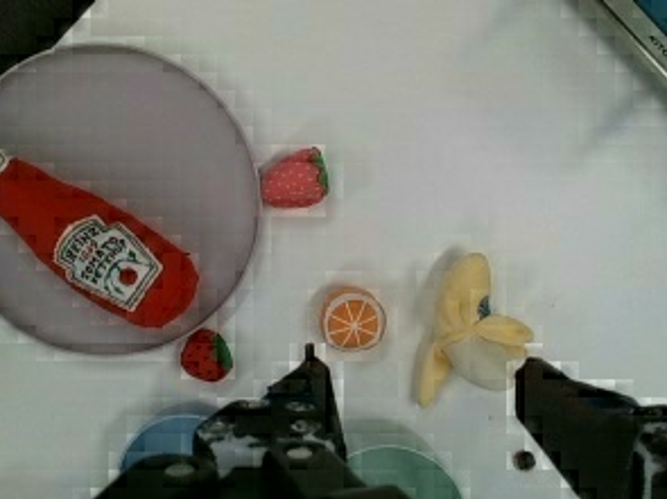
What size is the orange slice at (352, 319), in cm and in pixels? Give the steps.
Physical size ~ 5.0 cm
Opposite edges: (322, 319), (385, 319)
Size in the image = 385 - 322 = 63 px
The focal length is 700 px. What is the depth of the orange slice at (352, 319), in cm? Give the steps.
Depth = focal length * physical size / size in the image = 700 * 5.0 / 63 = 55.6 cm
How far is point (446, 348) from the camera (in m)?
0.556
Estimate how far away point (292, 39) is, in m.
0.565
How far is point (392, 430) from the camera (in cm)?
55.4
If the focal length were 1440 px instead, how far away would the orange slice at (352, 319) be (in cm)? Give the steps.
Depth = focal length * physical size / size in the image = 1440 * 5.0 / 63 = 114.3 cm
